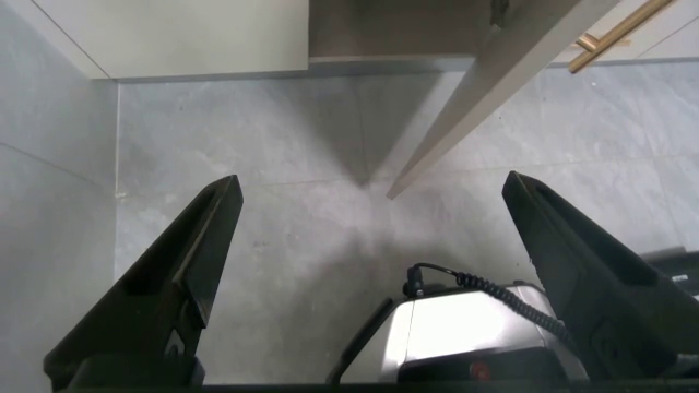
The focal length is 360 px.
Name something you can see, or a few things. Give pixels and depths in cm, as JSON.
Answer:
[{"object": "floor", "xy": [327, 153], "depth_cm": 82.5}]

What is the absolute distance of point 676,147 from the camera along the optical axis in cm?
96.6

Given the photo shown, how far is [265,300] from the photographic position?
2.447 feet

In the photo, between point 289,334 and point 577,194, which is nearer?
point 289,334

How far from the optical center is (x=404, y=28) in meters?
0.774

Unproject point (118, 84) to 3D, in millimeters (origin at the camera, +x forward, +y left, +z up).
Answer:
(767, 501, 249)

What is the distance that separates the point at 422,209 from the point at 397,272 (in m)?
0.157

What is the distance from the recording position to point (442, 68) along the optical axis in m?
0.870

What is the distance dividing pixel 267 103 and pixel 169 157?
0.244m

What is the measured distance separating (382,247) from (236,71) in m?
0.479

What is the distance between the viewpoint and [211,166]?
2.558ft

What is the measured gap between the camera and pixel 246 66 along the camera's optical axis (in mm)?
697

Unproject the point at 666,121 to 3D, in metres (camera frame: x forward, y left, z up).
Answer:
(0.981, -0.876, 0.216)

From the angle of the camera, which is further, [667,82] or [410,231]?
[667,82]

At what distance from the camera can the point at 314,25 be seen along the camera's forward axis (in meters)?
0.748

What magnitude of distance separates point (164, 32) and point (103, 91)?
0.787 ft

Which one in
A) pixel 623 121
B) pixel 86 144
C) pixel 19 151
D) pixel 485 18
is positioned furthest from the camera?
pixel 623 121

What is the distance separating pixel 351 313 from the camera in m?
0.761
